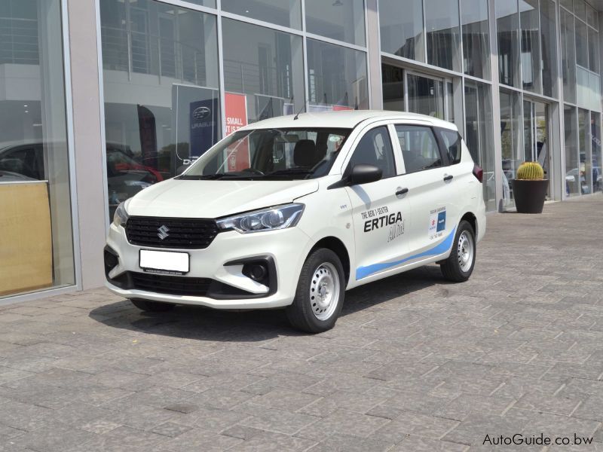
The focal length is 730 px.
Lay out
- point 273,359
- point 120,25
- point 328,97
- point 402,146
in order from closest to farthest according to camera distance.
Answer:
point 273,359 < point 402,146 < point 120,25 < point 328,97

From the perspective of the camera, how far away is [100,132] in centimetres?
780

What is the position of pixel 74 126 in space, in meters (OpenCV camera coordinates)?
(-2.34, -1.02, 7.55)

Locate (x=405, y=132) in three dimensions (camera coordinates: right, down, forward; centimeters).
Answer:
(99, -89, 698)

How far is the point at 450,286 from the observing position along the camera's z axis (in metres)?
7.57

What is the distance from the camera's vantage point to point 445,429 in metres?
3.51

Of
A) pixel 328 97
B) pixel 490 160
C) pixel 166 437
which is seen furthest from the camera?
pixel 490 160

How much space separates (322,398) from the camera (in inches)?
158

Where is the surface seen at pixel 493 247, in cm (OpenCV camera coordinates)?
(288, 32, 1099)

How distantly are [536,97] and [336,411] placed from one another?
19569mm

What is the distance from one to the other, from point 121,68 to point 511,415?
604 centimetres

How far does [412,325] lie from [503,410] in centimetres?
202

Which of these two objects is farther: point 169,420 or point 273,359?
point 273,359

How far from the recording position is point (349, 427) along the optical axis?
3561mm

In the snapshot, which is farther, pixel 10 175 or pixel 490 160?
pixel 490 160

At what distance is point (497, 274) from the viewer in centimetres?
830

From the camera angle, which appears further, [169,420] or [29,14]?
[29,14]

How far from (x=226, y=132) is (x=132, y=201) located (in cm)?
383

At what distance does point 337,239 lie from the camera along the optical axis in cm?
568

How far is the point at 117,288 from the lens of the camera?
5660 millimetres

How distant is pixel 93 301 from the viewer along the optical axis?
705cm

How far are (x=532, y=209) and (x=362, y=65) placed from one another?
7259 mm

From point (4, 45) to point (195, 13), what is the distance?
103 inches
